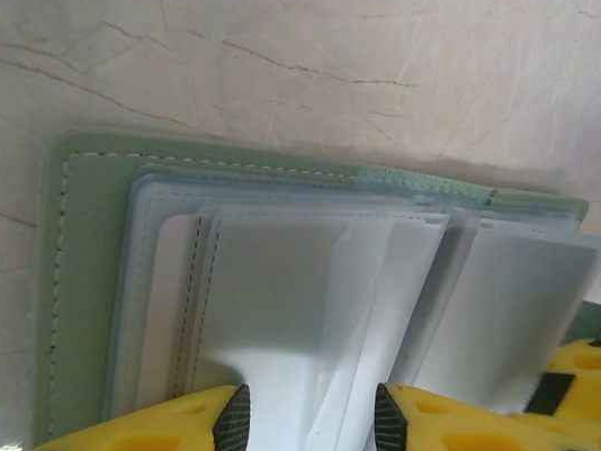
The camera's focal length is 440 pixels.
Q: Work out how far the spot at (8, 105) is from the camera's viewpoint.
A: 2.4in
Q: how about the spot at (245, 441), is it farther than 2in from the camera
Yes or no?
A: yes
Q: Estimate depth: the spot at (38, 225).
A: 2.7in
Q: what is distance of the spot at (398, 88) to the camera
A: 3.7in
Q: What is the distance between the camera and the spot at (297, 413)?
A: 4.1in
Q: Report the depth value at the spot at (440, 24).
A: 3.7in
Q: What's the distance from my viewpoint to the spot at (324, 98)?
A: 3.4in
